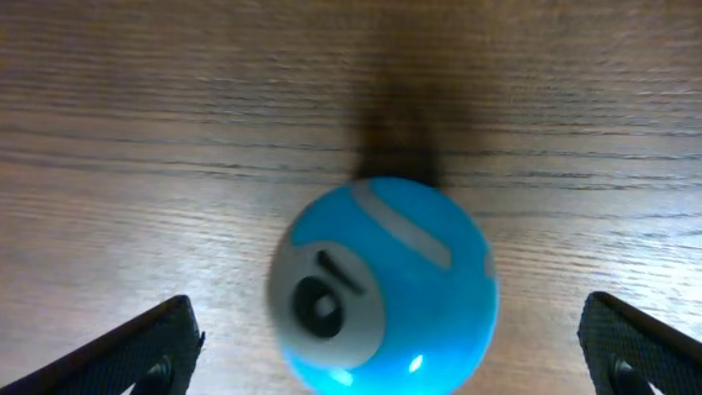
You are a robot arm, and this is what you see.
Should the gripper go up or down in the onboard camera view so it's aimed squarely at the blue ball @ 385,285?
Up
